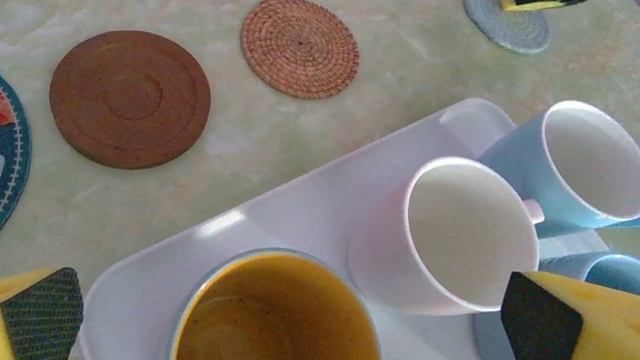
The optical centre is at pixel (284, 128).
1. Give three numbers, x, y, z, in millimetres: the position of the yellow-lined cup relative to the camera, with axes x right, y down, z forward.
(-5, 128, 263)
